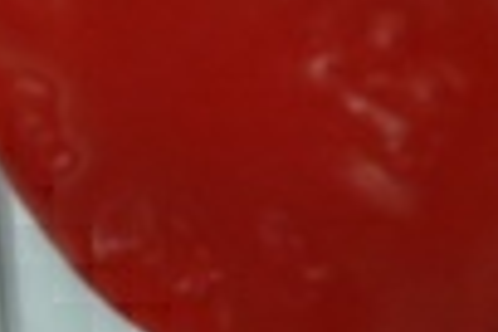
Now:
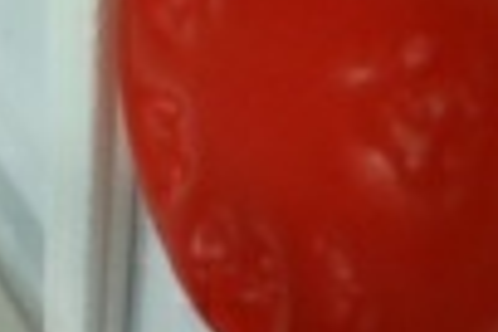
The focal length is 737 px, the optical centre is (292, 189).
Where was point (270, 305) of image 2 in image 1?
[211, 294]
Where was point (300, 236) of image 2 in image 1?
[245, 225]
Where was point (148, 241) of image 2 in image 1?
[16, 229]
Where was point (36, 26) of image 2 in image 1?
out of view
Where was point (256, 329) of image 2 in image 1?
[195, 319]
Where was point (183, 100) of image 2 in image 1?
[56, 80]
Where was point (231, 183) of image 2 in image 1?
[142, 171]
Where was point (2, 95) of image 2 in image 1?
out of view
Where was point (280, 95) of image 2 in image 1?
[202, 75]
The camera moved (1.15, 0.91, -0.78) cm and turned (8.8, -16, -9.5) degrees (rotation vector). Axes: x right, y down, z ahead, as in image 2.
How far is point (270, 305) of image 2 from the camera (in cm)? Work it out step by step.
In image 1: (211, 294)
Lens distortion: small
Without the rotation = (211, 294) rotated by (-8.8, 16, 9.5) degrees = (392, 416)
Parallax in x = 392 − 270 = 122 px
Pixels from centre = 392 − 292 = 100 px
Depth = (focal length × move right − pixels from centre × move ahead) / parallax = (737 × 1.15 − 100 × (-0.78)) / 122 = (847.55 − (-78)) / 122 = 925.55 / 122 = 7.6 cm
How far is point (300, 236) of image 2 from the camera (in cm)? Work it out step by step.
In image 1: (245, 225)
Lens distortion: small
Without the rotation = (245, 225) rotated by (-8.8, 16, 9.5) degrees = (439, 351)
Parallax in x = 439 − 300 = 139 px
Pixels from centre = 439 − 292 = 147 px
Depth = (focal length × move right − pixels from centre × move ahead) / parallax = (737 × 1.15 − 147 × (-0.78)) / 139 = (847.55 − (-114.66)) / 139 = 962.21 / 139 = 6.9 cm
